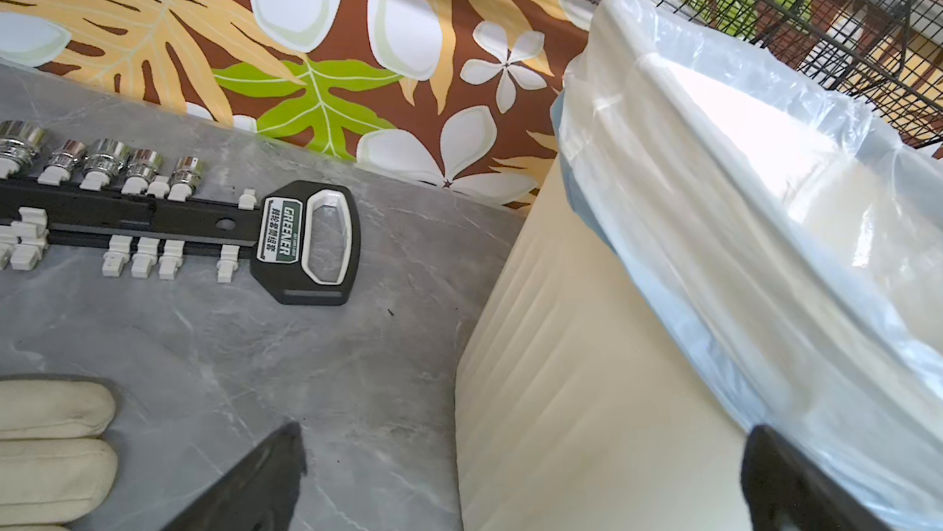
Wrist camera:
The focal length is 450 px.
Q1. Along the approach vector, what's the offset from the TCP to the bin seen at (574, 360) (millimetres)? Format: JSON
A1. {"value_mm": 84}

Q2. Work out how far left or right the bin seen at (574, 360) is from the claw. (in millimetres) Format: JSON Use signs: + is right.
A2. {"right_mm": 26}

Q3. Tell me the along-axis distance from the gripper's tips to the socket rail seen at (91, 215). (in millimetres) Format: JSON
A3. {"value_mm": 230}

